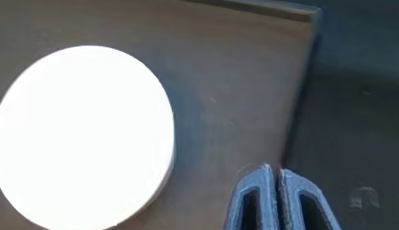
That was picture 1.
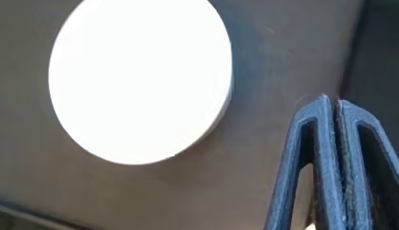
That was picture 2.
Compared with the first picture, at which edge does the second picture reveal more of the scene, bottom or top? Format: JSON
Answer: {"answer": "bottom"}
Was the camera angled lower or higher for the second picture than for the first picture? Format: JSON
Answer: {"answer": "lower"}
